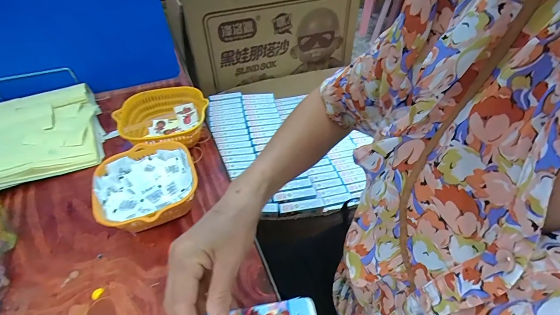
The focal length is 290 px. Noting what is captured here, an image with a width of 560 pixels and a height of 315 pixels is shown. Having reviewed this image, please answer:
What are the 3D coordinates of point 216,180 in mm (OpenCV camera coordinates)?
(-107, 39, 489)

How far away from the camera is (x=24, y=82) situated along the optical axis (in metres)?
0.583

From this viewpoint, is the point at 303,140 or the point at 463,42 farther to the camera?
the point at 303,140

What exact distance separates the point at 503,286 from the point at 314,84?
0.851 meters

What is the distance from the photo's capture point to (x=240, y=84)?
86.7cm

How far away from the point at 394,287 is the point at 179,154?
0.357m

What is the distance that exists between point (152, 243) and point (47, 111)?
1.176 feet

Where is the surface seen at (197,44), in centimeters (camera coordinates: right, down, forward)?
(-21.8, -29.9, 76.1)

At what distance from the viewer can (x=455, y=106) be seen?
0.197 m

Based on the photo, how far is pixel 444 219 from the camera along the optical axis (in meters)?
0.197

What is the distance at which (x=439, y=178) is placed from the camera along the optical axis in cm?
19.7

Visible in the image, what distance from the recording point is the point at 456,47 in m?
0.184

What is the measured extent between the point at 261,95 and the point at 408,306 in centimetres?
68.4

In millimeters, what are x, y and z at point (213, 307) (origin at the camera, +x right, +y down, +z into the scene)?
(-55, 126, 242)

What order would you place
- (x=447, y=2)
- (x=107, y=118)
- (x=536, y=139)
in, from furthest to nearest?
(x=107, y=118), (x=447, y=2), (x=536, y=139)

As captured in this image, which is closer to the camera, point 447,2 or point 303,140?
point 447,2

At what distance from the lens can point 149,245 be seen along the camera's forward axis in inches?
16.04

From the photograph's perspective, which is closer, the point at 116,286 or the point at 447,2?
the point at 447,2

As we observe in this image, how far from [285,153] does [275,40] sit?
613 mm

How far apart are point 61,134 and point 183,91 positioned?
23.1 centimetres

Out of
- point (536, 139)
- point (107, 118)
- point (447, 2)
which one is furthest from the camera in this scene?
point (107, 118)

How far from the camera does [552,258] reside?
5.89 inches

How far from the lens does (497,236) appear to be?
0.176 metres
